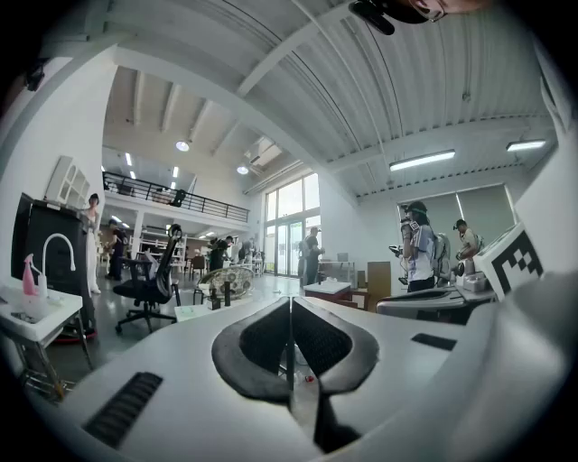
the surface at (268,244) depth value = 631 cm
the surface at (361,166) depth value = 241 cm
the surface at (309,205) depth value = 525 cm
the surface at (396,228) depth value = 301 cm
the surface at (247,262) depth value = 523 cm
the surface at (378,273) depth value = 320 cm
the surface at (229,217) depth value = 635 cm
range the surface at (309,205) to the surface at (378,273) = 339 cm
